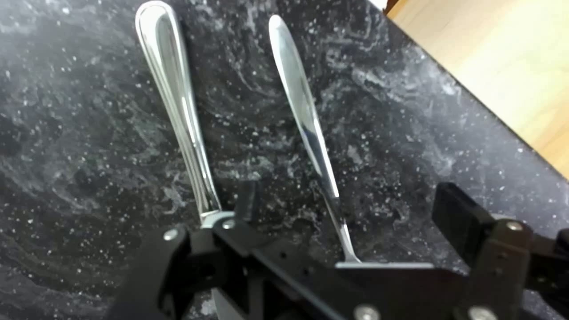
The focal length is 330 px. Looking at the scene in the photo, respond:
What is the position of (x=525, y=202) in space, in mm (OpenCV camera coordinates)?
(125, 22, 171)

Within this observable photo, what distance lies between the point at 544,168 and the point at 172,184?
7.61 inches

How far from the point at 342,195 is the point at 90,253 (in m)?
0.14

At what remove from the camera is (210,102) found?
0.548 ft

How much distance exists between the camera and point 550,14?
313 millimetres

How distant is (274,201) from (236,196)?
0.066ft

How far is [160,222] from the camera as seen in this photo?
17.1 cm

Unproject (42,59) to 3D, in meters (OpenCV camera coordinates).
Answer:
(-0.123, -0.052, 0.165)

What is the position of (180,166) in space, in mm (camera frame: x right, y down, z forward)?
(-55, 3, 169)

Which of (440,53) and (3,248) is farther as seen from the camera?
(440,53)

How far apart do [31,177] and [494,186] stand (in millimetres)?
241

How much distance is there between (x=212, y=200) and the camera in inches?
6.45

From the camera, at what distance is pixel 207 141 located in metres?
0.17

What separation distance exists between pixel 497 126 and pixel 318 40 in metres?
0.10

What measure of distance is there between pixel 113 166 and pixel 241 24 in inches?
3.88

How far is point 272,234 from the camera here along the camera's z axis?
17.2 cm

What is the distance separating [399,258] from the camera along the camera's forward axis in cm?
17.3

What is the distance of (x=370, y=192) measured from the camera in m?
0.17

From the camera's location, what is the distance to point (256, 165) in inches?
6.66

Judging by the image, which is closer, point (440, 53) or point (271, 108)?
point (271, 108)

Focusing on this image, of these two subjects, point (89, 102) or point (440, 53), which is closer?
point (89, 102)
